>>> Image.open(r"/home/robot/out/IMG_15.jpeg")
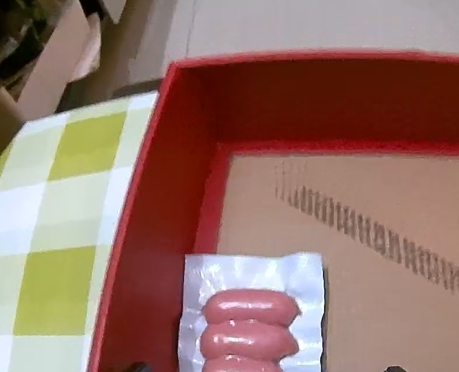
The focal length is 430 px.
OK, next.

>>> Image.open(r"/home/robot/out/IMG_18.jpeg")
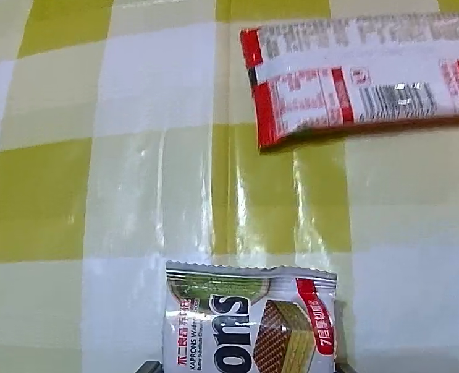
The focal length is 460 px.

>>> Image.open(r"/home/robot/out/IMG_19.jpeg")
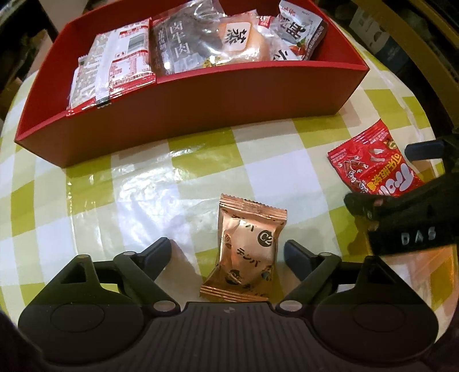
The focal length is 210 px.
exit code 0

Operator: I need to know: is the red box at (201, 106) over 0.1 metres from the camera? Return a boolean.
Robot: true
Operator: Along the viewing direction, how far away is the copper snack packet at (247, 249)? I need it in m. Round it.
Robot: roughly 0.14 metres
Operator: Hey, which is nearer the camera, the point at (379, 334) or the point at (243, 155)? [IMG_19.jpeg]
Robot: the point at (379, 334)
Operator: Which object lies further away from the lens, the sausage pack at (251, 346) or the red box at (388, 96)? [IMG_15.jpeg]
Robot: the red box
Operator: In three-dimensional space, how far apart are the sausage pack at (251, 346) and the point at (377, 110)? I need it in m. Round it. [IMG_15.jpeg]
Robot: roughly 0.14 metres
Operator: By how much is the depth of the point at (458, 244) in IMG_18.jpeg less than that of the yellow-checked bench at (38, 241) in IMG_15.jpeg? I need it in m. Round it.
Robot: 0.10 metres
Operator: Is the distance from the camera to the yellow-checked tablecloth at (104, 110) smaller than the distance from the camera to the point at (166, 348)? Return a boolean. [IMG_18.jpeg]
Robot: false
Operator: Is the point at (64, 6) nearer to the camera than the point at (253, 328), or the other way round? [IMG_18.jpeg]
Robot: the point at (253, 328)
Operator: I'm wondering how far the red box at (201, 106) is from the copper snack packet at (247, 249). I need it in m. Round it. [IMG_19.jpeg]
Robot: roughly 0.10 metres
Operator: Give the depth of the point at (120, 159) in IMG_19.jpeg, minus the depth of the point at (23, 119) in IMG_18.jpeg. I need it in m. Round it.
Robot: -0.05 metres
